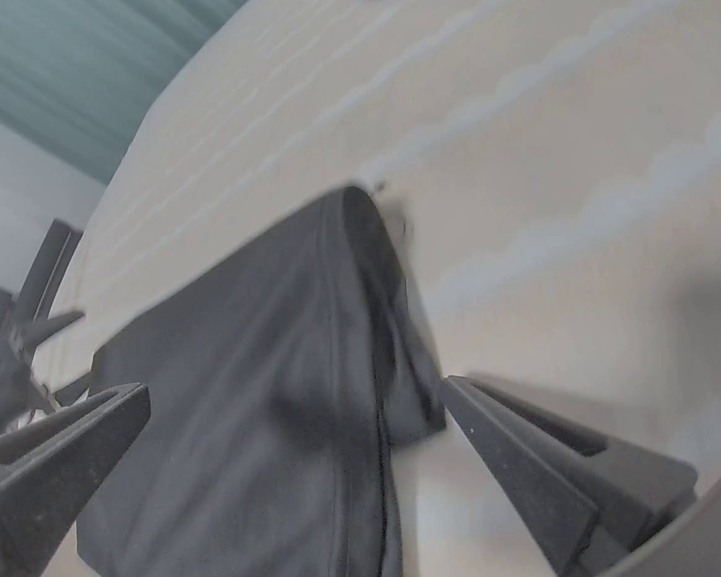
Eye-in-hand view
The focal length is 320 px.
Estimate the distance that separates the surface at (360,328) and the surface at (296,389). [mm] Approximately 37mm
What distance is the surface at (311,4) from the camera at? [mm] Approximately 334mm
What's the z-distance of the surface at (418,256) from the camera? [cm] Approximately 13.4cm
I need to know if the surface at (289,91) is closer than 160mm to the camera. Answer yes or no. No
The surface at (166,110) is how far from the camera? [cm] Approximately 71.2cm
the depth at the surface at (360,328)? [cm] Approximately 11.9cm
